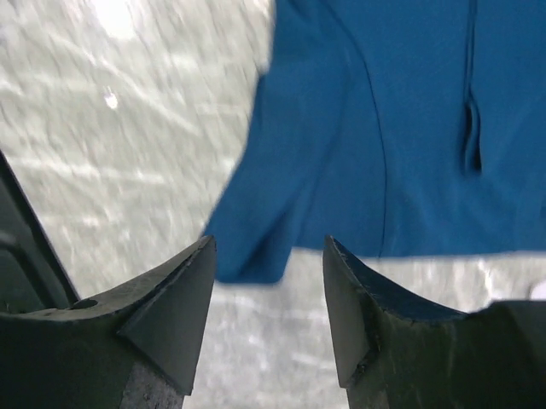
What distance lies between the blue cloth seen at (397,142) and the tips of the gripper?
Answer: Close to 5.2 inches.
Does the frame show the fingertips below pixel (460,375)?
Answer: No.
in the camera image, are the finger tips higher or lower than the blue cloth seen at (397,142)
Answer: The finger tips are lower in the camera image.
